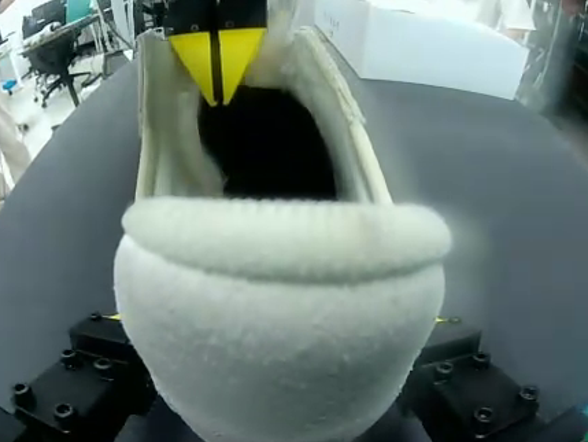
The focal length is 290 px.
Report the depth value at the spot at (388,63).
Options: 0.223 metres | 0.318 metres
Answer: 0.318 metres
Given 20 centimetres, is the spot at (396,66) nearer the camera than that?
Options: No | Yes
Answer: No
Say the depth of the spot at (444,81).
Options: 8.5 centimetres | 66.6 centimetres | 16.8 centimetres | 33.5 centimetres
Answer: 33.5 centimetres
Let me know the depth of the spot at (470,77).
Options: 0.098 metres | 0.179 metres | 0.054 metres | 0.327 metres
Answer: 0.327 metres
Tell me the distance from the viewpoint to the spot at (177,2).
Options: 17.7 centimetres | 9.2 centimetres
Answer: 9.2 centimetres
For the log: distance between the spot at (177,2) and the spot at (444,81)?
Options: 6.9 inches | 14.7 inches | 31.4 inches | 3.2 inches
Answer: 14.7 inches
